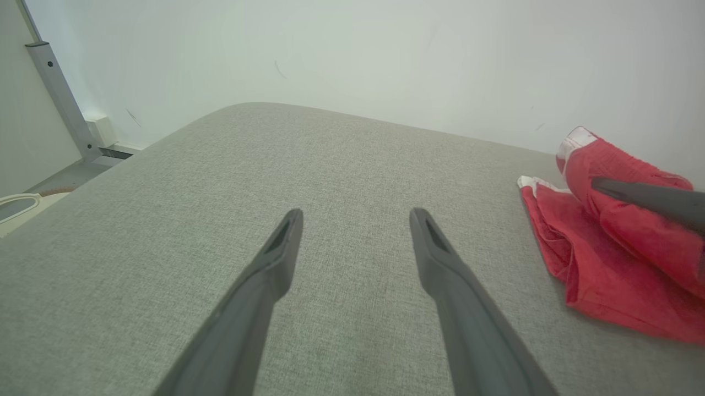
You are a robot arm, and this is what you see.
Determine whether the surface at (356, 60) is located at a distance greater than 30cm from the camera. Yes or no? Yes
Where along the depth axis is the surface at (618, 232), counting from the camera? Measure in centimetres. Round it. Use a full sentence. The depth of the surface at (618, 232) is 19cm.
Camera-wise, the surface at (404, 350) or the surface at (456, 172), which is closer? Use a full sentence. Out of the surface at (404, 350) and the surface at (456, 172), closest to the camera is the surface at (404, 350).
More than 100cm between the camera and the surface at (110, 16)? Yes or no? No
